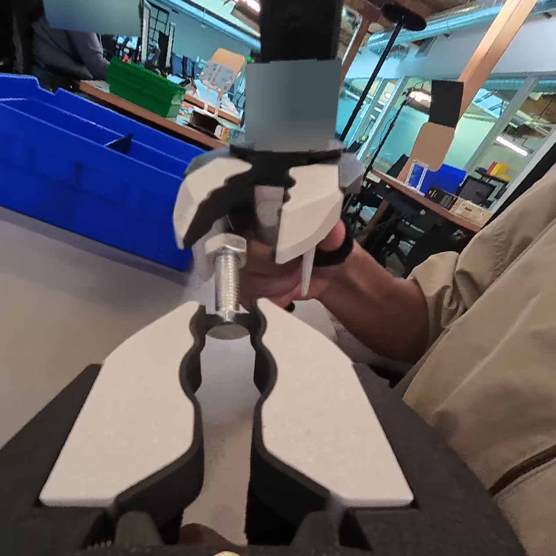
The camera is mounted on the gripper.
(1) how far away is the steel hex nut at pixel (223, 243) from the camera in this shot
Answer in inches.
Solution: ~5.6 inches
(2) Depth of the threaded silver bolt at pixel (226, 286) from the viewer, in inches?
Solution: ~5.2 inches
(3) Which is nearer to the camera, would you say: the point at (491, 16) or the point at (176, 156)?
Solution: the point at (176, 156)
(4) I'd like to know the distance between the steel hex nut at pixel (223, 243) and the threaded silver bolt at pixel (226, 286). Answer in inches.
Solution: ~0.8 inches
(5) Looking at this photo, is the point at (23, 515) farther from the camera than the point at (46, 333)?
Solution: no
